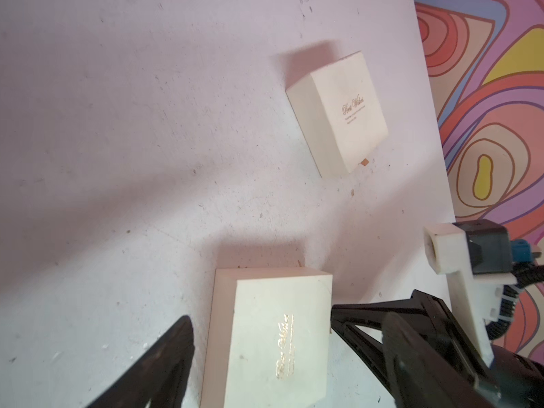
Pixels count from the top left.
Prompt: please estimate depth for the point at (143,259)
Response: It's about 0.149 m away.

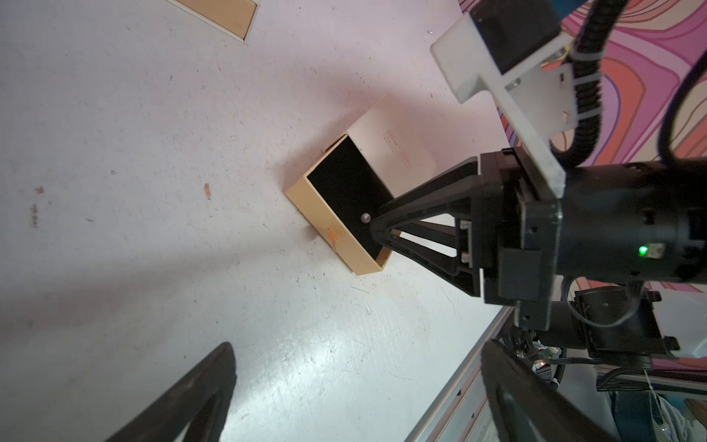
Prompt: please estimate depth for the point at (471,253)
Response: It's about 0.144 m away.

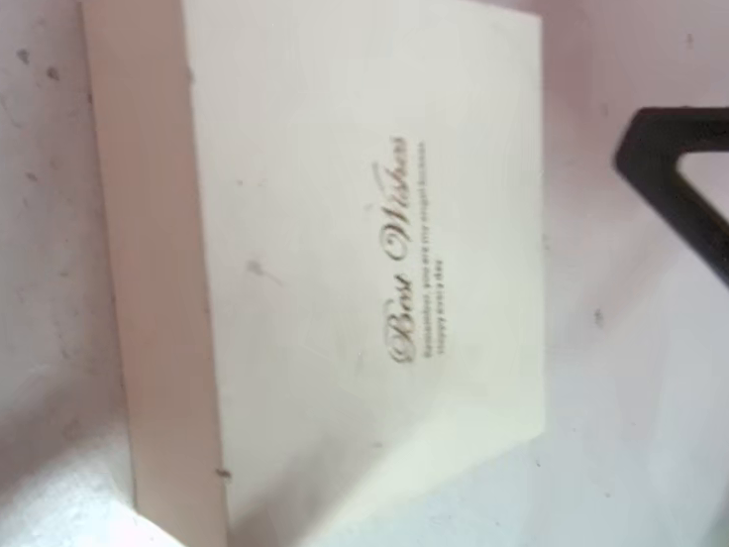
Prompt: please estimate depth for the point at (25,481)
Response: It's about 0.113 m away.

